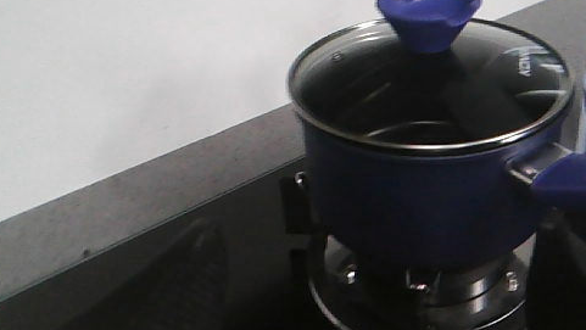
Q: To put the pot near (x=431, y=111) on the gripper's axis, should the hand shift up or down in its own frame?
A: down
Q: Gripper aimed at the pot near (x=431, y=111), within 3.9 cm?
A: no
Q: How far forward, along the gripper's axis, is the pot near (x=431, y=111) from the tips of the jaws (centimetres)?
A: 19.0 cm
